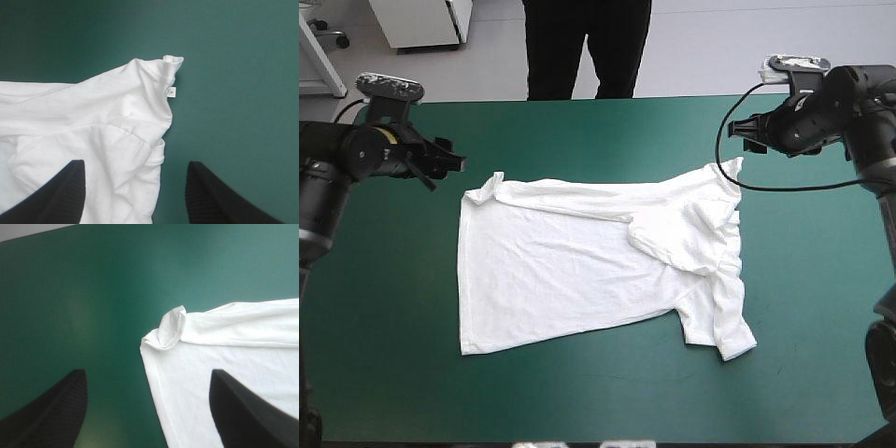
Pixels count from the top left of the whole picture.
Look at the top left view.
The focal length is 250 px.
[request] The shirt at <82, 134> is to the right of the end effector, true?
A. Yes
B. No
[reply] B
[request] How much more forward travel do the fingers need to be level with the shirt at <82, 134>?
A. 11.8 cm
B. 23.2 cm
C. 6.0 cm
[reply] B
